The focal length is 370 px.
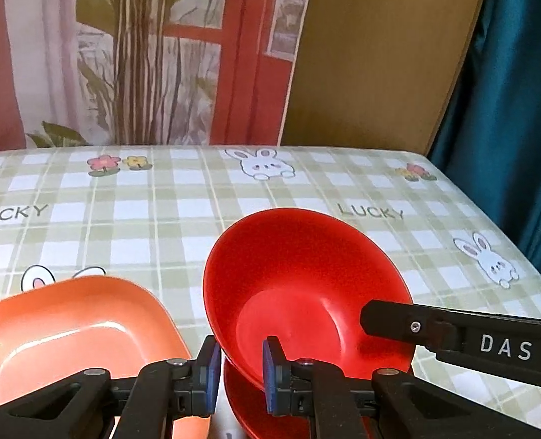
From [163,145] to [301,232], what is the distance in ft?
1.143

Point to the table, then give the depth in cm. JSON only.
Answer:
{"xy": [165, 228], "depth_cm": 35.1}

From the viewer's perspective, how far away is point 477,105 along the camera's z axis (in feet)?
1.857

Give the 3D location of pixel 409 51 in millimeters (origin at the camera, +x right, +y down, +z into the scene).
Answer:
(229, -278, 542)

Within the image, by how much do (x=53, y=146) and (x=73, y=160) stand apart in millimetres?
105

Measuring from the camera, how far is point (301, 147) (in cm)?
56.1

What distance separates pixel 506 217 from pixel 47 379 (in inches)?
27.12

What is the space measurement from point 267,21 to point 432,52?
0.288 meters

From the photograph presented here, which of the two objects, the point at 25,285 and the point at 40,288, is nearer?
the point at 40,288

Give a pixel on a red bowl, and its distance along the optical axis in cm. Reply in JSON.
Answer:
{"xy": [306, 287], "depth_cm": 22.3}

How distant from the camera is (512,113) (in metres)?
0.516

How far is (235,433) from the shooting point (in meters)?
0.206

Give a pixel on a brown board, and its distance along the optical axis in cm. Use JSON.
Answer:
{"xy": [375, 43], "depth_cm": 52.6}

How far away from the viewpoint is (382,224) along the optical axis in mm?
429

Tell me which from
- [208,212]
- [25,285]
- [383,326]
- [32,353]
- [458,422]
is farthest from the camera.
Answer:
[208,212]

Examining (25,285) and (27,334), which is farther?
(25,285)

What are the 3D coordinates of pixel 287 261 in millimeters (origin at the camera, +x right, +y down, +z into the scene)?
(10, 24, 219)

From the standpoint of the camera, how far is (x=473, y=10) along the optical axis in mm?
498

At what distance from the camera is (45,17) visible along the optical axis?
1.164 feet

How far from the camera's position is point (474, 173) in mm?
602

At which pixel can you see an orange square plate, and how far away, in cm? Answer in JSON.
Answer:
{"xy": [59, 344], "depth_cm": 20.6}
